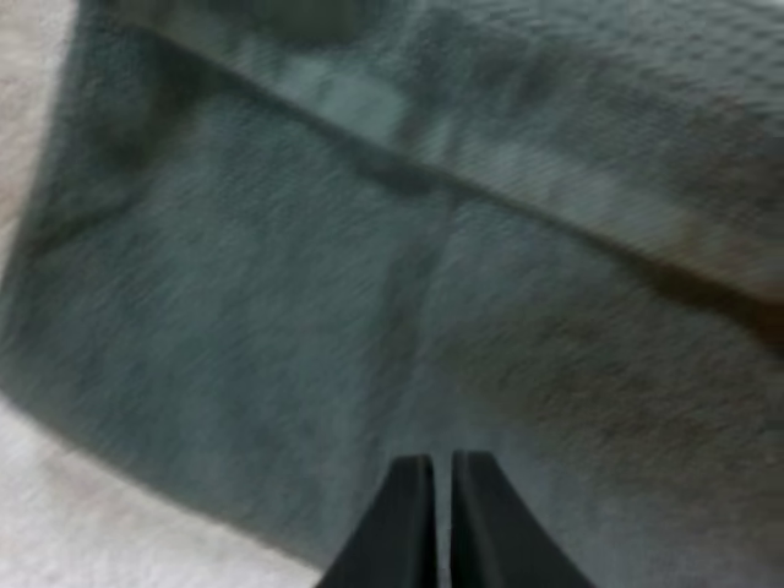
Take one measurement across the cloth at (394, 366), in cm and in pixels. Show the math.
Actual span ≈ 14.8 cm
Endpoints: (303, 556), (481, 188)
Span in the image = √((481 − 303)² + (556 − 188)²) = 409 px
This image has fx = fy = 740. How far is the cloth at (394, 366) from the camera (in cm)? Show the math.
Distance = focal length × actual span / span in the image = 740 × 14.8 / 409 = 26.8 cm
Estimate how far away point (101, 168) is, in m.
0.288
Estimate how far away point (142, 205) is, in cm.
28.3
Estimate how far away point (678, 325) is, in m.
0.232
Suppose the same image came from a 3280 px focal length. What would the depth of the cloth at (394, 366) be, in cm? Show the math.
Distance = focal length × actual span / span in the image = 3280 × 14.8 / 409 = 118.7 cm
